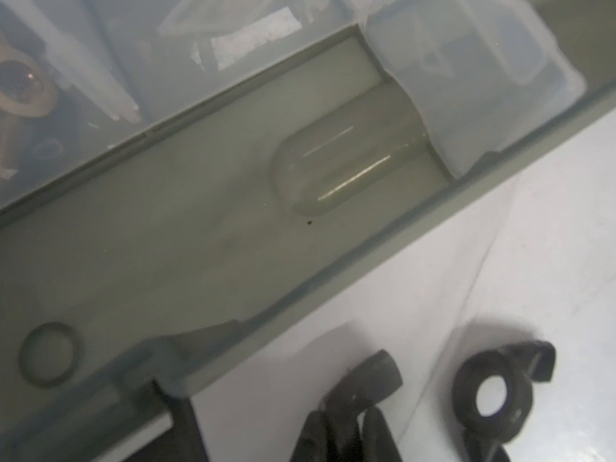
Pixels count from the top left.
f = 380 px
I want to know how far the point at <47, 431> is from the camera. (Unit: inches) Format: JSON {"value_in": 2.5}
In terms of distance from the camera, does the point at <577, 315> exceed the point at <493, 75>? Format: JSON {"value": true}
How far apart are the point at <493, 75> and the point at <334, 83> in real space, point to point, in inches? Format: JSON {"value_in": 2.3}
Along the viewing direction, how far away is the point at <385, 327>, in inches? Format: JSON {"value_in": 4.3}
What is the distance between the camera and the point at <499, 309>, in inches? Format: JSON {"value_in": 4.3}
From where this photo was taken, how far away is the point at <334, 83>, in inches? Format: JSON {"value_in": 4.7}
